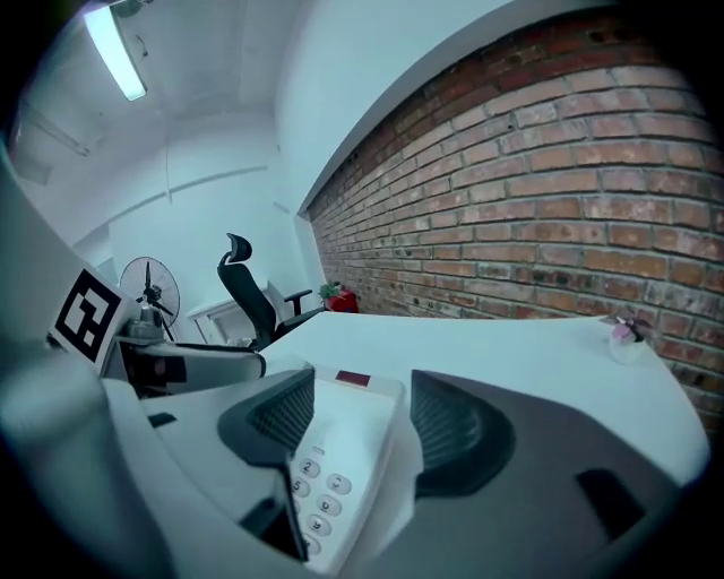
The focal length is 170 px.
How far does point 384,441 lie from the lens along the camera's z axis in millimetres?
105

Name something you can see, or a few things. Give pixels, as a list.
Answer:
- keypad (321,476)

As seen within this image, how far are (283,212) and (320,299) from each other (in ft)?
3.79

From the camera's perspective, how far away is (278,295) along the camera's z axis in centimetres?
193.6

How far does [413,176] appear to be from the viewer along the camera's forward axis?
0.57 metres

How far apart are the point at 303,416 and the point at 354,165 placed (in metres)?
1.08

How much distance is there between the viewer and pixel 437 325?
339mm

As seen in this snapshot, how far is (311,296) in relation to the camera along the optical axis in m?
2.05

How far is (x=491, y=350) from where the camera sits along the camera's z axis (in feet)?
0.75

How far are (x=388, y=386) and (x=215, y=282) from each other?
2195 mm

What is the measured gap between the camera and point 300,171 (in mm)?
1230

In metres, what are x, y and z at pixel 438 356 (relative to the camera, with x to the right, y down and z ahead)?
(0.128, 0.115, 0.258)

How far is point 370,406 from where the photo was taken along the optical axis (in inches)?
5.16

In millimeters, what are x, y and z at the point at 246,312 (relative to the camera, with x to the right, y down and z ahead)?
(-635, 138, 835)

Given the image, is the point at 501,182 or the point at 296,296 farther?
the point at 296,296

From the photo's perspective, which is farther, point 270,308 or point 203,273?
point 203,273

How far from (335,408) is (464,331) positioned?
0.27 m

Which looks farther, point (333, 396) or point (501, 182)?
point (501, 182)
